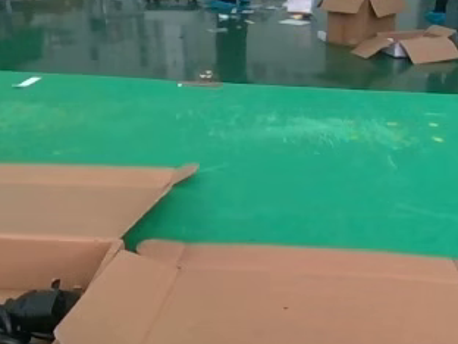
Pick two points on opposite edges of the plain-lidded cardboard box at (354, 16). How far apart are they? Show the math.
True size ≈ 44.7 cm
Opposite edges: (328, 16), (395, 16)
Size in the image = 395 − 328 = 67 px
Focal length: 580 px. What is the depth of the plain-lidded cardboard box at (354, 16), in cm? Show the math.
Depth = focal length × true size ÷ size in the image = 580 × 44.7 ÷ 67 = 387.0 cm
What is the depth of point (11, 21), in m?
4.681
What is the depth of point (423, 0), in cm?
522.2
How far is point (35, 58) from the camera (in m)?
3.691
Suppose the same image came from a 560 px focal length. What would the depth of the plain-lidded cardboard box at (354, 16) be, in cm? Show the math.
Depth = focal length × true size ÷ size in the image = 560 × 44.7 ÷ 67 = 373.6 cm
